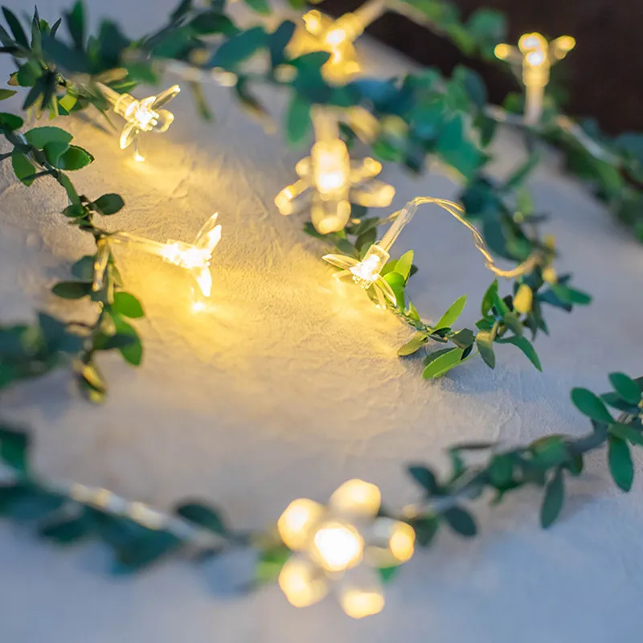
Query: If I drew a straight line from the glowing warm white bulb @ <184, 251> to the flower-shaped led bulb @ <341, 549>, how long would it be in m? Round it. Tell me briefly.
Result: roughly 0.10 metres
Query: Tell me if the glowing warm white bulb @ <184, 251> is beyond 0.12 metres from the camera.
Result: Yes
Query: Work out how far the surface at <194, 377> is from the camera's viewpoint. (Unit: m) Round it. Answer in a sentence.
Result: The camera is 0.29 metres from the surface at <194, 377>.
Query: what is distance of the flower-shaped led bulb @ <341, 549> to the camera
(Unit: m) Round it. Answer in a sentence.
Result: It's 0.24 metres away.
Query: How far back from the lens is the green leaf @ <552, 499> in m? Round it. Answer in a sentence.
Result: That's 0.27 metres.
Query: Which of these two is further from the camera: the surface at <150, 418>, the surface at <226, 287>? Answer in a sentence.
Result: It's the surface at <226, 287>.
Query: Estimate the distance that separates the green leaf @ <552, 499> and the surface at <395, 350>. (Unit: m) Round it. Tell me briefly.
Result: approx 0.07 metres
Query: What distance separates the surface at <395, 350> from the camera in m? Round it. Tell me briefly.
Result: Looks like 0.32 metres.
